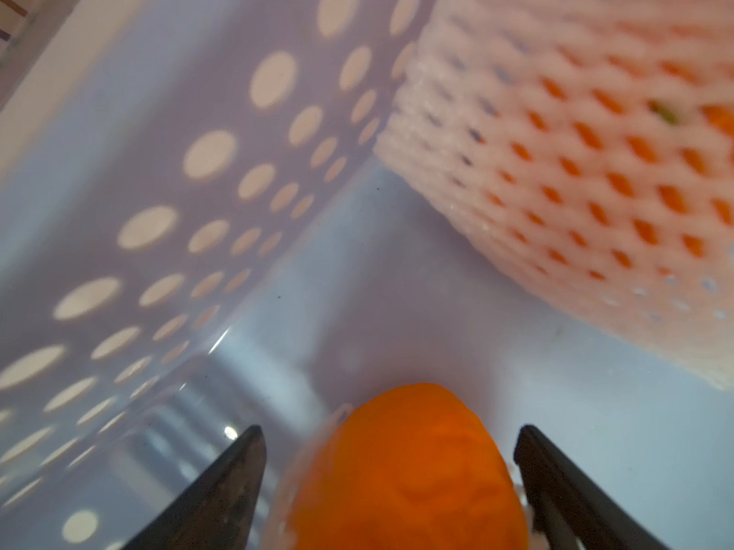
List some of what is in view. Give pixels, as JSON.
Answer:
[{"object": "partly sleeved orange", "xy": [405, 476]}]

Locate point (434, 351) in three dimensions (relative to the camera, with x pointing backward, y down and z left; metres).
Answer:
(-0.116, 0.027, -0.026)

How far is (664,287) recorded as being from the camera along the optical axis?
0.195 ft

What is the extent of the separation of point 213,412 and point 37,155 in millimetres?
109

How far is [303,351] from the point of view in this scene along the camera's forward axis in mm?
120

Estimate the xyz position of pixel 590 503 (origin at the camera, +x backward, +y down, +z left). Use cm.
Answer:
(-6.1, 4.5, -4.7)

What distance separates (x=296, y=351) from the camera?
120 millimetres

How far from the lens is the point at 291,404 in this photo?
0.121 metres

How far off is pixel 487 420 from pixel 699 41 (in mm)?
114

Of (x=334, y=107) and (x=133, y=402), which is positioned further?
(x=133, y=402)

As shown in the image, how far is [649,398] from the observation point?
111mm

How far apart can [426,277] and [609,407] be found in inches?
3.37

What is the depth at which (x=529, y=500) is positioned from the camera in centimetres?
8.4

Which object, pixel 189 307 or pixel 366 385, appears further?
pixel 366 385

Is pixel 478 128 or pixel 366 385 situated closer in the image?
pixel 478 128

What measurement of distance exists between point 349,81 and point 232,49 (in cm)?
3.0

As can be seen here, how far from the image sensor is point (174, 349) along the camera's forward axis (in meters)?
0.099

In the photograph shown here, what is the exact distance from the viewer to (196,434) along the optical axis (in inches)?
4.92
